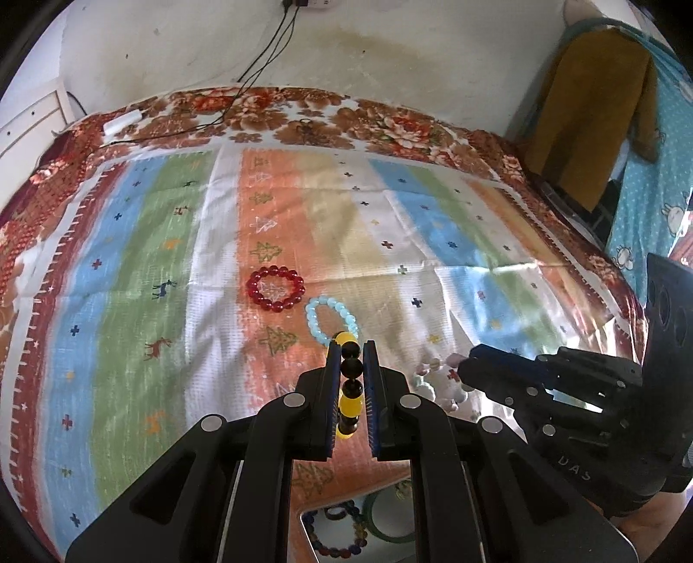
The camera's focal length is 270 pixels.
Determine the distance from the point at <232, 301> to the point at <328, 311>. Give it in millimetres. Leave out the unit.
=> 116
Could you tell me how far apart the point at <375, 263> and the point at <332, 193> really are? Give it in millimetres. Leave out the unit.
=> 189
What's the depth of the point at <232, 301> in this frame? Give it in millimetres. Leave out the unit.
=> 292
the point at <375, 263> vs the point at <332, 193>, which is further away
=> point at <332, 193>
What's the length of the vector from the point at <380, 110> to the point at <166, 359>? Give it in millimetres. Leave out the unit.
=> 973
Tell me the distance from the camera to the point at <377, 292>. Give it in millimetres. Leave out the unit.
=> 356
